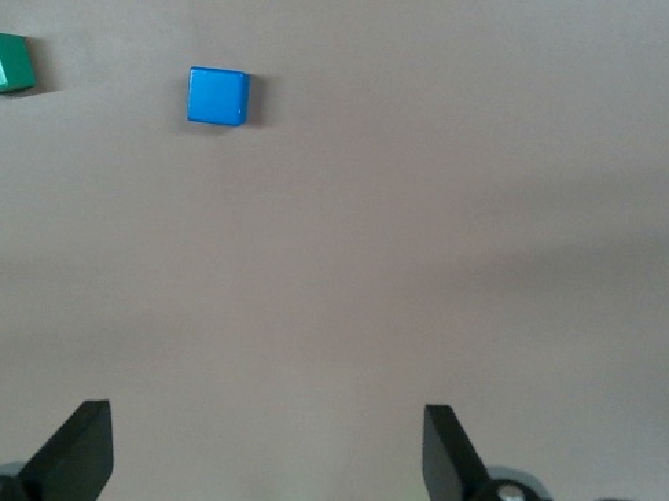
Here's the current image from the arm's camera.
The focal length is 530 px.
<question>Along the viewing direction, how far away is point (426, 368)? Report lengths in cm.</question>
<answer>61.3 centimetres</answer>
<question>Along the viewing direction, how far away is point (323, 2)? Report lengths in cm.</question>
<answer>49.7 centimetres</answer>
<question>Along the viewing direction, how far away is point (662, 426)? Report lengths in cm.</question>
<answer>63.5 centimetres</answer>
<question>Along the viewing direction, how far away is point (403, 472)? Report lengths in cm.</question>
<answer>65.4 centimetres</answer>
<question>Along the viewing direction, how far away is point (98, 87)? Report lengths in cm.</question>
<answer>51.9 centimetres</answer>
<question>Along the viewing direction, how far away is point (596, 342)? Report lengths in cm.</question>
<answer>60.4 centimetres</answer>
